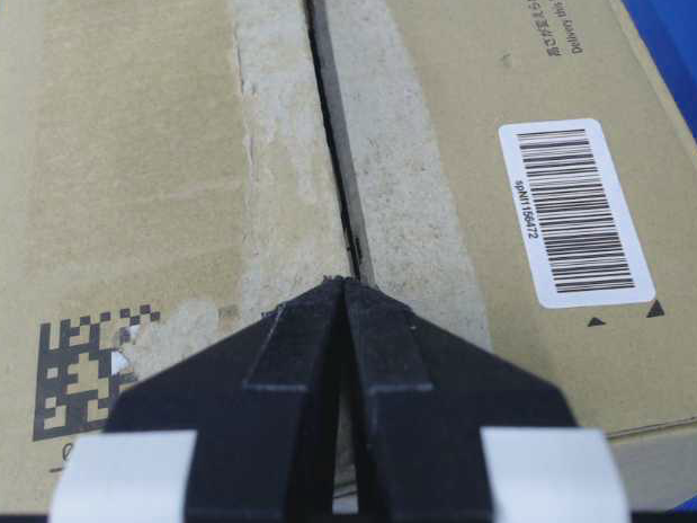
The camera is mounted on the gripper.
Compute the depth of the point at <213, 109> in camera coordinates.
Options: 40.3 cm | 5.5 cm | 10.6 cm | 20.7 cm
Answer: 20.7 cm
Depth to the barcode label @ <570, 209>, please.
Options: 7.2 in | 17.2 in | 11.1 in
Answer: 7.2 in
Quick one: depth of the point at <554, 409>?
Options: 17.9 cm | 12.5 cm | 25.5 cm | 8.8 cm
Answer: 8.8 cm
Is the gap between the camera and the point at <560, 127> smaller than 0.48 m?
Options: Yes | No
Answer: Yes
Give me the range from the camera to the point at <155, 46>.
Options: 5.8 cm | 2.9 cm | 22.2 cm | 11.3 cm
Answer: 22.2 cm
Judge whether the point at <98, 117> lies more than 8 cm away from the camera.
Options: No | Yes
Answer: Yes
